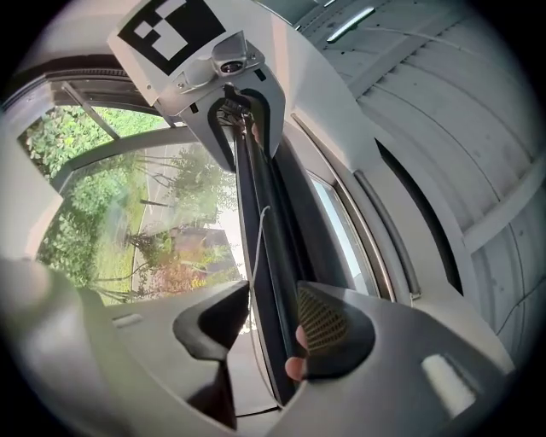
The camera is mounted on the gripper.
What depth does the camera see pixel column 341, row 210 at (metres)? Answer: 0.731
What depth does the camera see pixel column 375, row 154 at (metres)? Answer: 0.576
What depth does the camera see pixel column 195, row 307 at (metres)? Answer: 0.050
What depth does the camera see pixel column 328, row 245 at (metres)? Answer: 0.128
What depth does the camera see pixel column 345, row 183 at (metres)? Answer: 0.214
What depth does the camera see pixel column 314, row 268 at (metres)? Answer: 0.124
